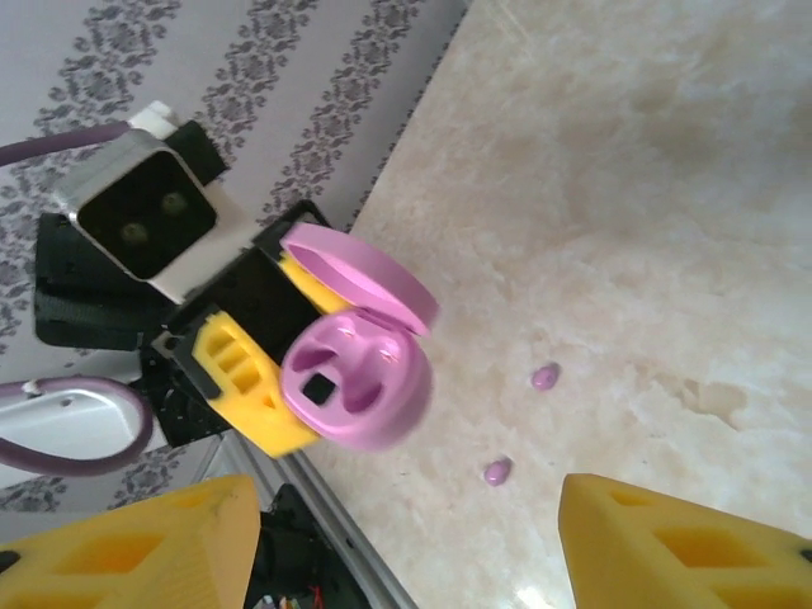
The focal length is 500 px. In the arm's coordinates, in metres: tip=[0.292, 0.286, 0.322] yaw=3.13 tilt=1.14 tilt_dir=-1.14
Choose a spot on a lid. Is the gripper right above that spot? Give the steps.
Lid: pixel (348, 265)
Where the gripper would land: (764, 560)
Gap right in the picture ≈ -0.020 m
Gap up in the picture ≈ 0.061 m
Picture right, in the arm's axes = (cos(yaw), sin(yaw)) = (cos(3.13), sin(3.13)) = (-1.000, 0.012)
Picture up, in the arm's axes = (-sin(yaw), cos(yaw)) = (-0.012, -1.000)
Move = gap right * picture right + gap up * picture up = -0.020 * (-1.000, 0.012) + 0.061 * (-0.012, -1.000) = (0.019, -0.061) m
Goal = tip + move = (0.292, 0.286) + (0.019, -0.061) = (0.311, 0.225) m
Distance to move = sqrt(0.019^2 + (-0.061)^2) = 0.064 m
Lined up (within 0.02 m)? 0.064 >= 0.02, so no
